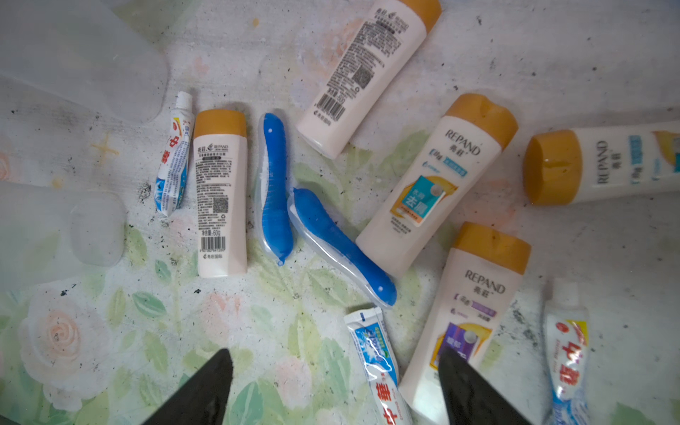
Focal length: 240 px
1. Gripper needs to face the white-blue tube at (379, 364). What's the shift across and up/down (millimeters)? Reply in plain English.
Approximately 32 millimetres to the right and 74 millimetres down.
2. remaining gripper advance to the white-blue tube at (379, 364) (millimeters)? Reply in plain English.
Something like 48 millimetres.
